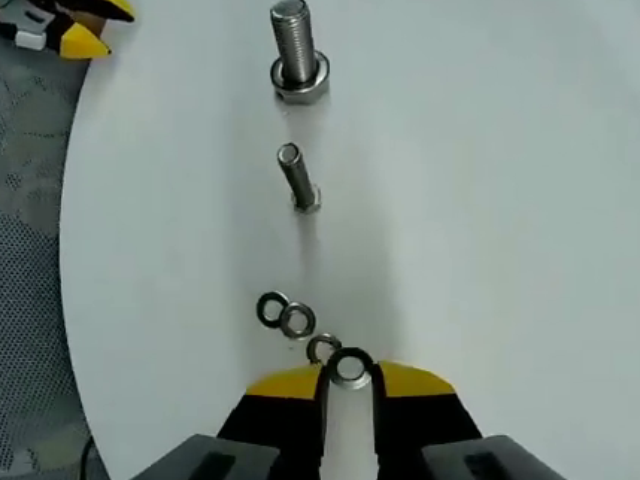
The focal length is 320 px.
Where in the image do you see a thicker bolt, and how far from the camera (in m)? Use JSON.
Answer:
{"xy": [296, 46], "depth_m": 0.137}

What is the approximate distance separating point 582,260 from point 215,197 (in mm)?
241

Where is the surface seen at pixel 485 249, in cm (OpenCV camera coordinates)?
(9.5, 0.6, 16.3)

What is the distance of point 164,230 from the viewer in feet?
0.589

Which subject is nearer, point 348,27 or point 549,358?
point 549,358

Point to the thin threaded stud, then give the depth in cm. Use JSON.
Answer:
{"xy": [299, 176], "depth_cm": 12.6}

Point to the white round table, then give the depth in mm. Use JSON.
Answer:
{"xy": [512, 169], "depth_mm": 169}

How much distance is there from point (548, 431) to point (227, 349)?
0.216 metres

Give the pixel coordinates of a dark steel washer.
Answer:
[351,367]

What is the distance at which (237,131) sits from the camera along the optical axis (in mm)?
186

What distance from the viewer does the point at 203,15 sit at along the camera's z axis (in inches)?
8.28

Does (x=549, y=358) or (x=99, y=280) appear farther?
(x=99, y=280)

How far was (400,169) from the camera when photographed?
0.174m

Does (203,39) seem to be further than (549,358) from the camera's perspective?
Yes

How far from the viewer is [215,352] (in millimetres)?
166

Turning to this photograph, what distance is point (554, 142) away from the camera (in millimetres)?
169

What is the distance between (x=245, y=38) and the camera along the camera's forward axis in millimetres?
200

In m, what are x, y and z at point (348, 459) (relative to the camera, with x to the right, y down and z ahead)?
(0.015, 0.129, 0.150)

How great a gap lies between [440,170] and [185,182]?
15.6 centimetres

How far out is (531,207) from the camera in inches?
6.46

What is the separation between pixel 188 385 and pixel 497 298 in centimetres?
18.9
